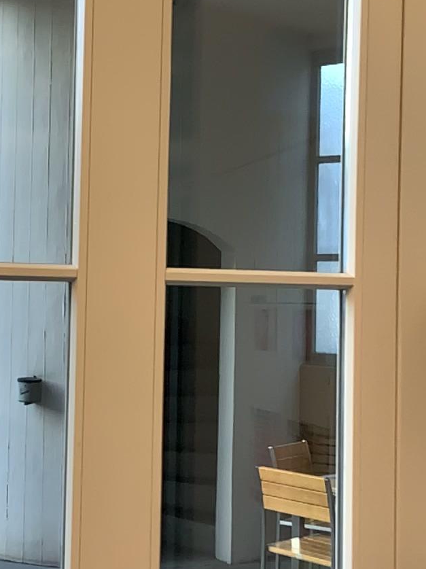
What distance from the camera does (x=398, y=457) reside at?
2.08 meters

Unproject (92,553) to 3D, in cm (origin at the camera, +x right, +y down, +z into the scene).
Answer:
(-21, 47, 189)

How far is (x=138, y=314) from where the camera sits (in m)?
1.94

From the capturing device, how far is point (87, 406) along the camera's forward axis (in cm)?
192

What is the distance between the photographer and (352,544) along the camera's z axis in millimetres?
2045

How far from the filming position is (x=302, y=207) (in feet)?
10.4

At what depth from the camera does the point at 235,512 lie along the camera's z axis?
3.81 m

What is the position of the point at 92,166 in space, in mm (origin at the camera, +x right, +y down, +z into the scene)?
(-217, -213, 1947)

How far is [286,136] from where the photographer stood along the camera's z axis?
10.6ft

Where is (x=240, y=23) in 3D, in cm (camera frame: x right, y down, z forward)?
(9, -91, 378)

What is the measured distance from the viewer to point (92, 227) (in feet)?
6.32

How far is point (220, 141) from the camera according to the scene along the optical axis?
157 inches
